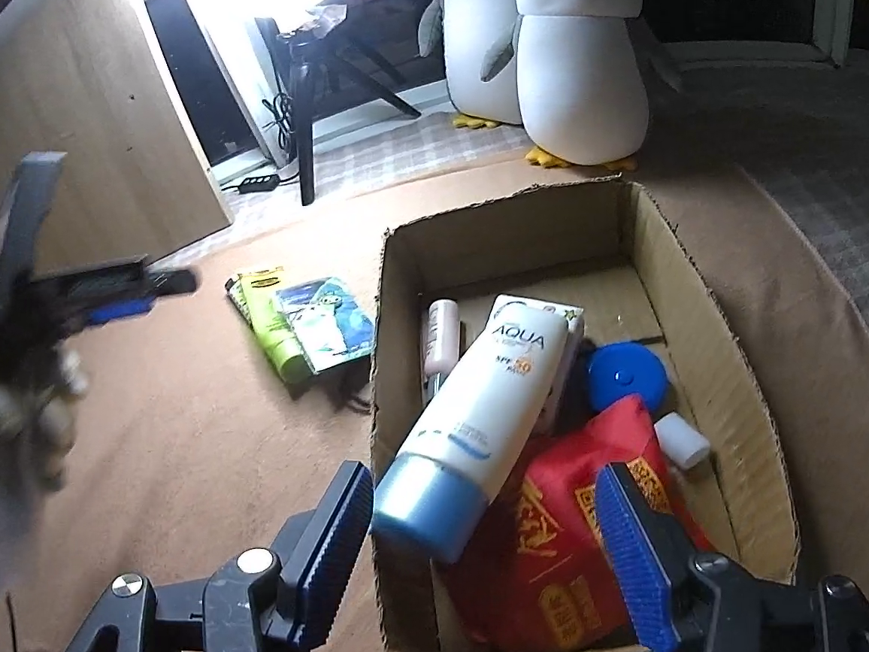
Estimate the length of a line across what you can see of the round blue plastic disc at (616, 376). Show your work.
Actual size ≈ 4.4 cm
Endpoints: (587, 376), (666, 378)
Size in pixels = √((666 − 587)² + (378 − 376)²) = 79 px
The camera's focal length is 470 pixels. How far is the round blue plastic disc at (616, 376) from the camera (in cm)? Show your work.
Depth = focal length × actual size ÷ size in pixels = 470 × 4.4 ÷ 79 = 26.2 cm
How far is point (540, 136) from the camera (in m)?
0.374
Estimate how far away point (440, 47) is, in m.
0.448
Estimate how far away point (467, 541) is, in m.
0.164
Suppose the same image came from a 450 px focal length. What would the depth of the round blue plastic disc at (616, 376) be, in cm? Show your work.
Depth = focal length × actual size ÷ size in pixels = 450 × 4.4 ÷ 79 = 25.1 cm
